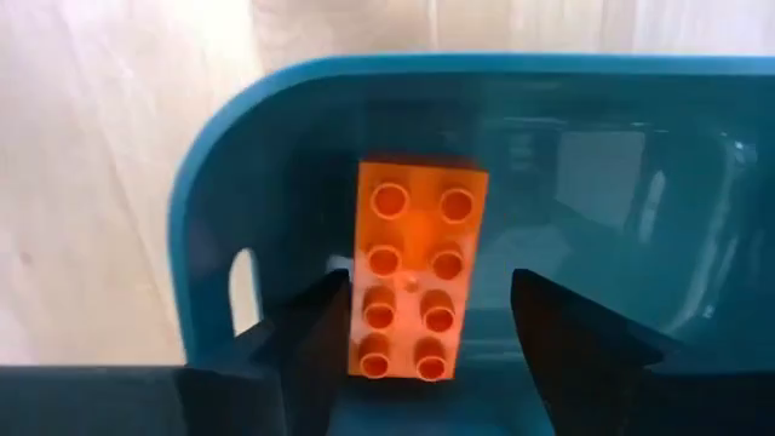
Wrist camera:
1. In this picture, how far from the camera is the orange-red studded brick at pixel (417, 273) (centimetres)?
About 10.1 centimetres.
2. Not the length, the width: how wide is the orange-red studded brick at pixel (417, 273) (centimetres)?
Best guess: 3.0 centimetres.
